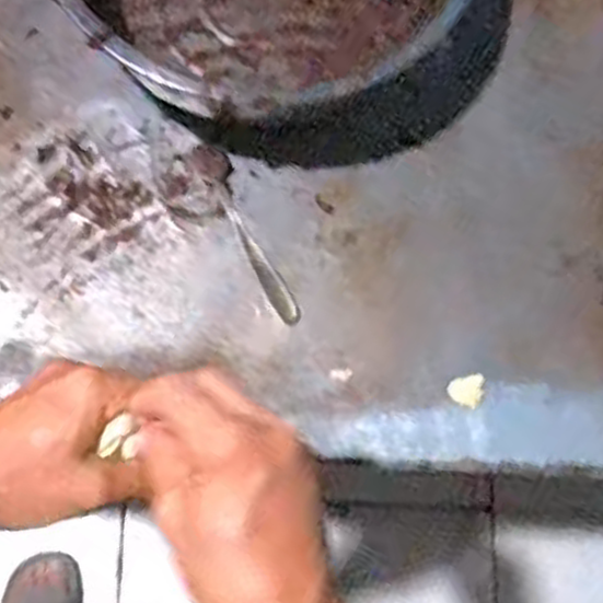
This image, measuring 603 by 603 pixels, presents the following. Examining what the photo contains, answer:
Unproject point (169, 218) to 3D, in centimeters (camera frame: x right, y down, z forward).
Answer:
(-11.1, -6.9, 70.1)

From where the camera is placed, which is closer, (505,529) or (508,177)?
(508,177)

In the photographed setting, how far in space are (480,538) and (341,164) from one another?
0.87 metres

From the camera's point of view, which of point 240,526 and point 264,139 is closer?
point 240,526

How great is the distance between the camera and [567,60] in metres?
0.79

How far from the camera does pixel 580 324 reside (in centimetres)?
71.6

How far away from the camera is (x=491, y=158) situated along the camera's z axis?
75.5 centimetres

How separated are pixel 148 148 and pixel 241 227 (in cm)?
10.4

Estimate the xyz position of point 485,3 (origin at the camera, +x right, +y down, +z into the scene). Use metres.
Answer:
(0.155, -0.252, 0.738)

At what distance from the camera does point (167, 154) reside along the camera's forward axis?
71.3 cm

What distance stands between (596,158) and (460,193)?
13.2cm

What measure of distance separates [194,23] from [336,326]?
307 mm

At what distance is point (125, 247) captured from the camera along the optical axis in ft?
2.27

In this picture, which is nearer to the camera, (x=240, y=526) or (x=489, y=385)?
(x=240, y=526)

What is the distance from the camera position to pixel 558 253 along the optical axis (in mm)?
736

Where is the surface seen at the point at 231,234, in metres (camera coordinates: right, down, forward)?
(-0.059, -0.055, 0.702)

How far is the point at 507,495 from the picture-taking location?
4.549ft

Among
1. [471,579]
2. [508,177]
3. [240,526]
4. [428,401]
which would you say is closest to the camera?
[240,526]

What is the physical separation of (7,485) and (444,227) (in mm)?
457

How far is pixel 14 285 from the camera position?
67.3 cm

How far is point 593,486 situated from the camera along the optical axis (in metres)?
1.36

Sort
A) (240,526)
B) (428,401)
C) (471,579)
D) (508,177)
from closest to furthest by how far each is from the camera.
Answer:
(240,526) < (428,401) < (508,177) < (471,579)

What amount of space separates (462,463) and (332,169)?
0.872 ft
